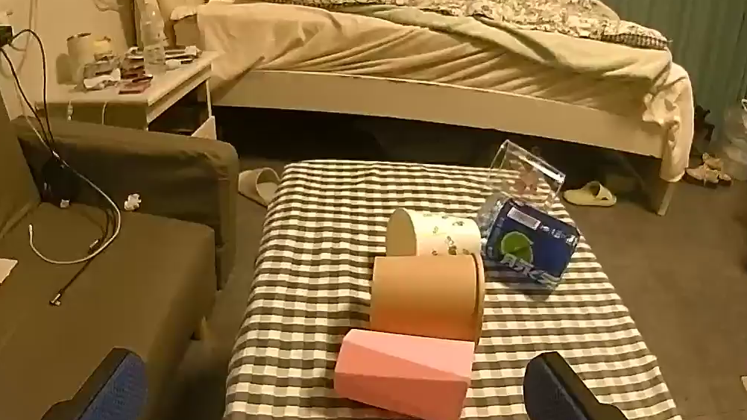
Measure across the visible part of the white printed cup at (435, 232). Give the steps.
Actual span ~ 9.5 cm
Edges: (388, 231), (480, 234)
Span in pixels = sqrt((480 - 388)**2 + (234 - 231)**2) = 92 px
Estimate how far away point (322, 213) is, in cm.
55.0
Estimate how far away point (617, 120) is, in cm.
138.9
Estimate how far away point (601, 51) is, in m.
1.29
